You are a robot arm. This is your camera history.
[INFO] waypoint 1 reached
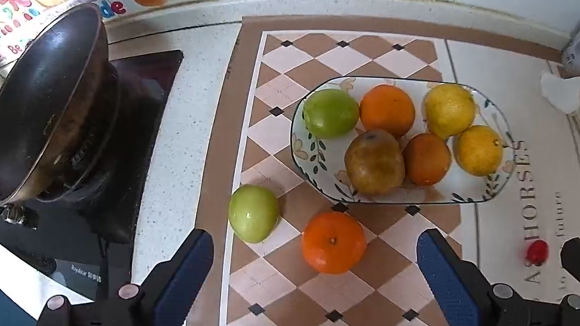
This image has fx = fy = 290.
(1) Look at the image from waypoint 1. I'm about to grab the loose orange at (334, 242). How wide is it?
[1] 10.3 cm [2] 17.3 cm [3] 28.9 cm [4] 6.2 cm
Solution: [4] 6.2 cm
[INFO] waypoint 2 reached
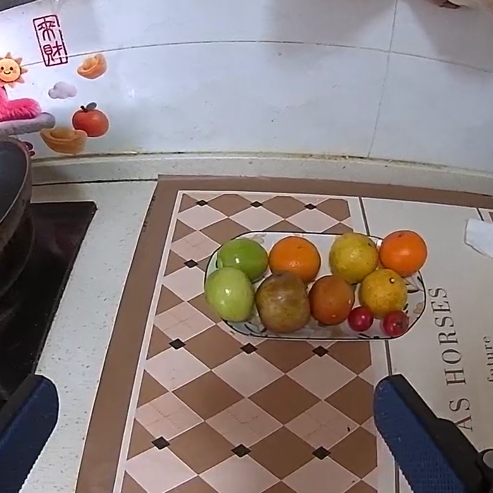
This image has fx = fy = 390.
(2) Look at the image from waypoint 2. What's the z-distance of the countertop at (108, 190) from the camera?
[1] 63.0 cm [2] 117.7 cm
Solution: [1] 63.0 cm
